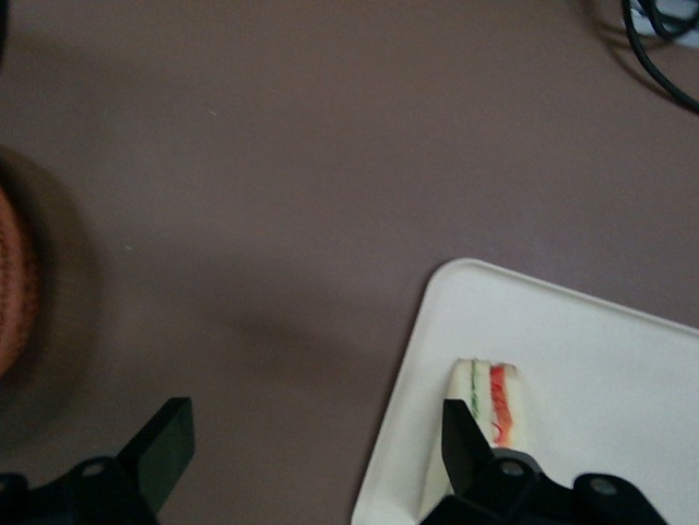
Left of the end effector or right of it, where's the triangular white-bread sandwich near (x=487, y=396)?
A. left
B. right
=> B.
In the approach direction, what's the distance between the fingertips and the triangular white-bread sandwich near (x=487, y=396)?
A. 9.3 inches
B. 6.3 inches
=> B.
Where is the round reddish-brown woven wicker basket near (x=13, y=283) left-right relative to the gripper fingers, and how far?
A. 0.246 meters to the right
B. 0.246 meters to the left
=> B.
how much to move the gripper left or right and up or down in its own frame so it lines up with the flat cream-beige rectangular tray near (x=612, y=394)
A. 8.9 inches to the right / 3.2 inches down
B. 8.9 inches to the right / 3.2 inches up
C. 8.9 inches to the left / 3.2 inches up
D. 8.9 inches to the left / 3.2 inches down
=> A.
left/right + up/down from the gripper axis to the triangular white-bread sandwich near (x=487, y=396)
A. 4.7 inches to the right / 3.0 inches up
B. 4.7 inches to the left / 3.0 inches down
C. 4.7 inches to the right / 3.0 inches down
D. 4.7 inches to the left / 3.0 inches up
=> C.
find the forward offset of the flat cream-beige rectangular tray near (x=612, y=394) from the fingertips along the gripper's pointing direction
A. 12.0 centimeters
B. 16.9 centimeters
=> B.
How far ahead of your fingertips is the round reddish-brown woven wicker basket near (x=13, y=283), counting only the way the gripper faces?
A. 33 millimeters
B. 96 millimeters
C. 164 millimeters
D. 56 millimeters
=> C.
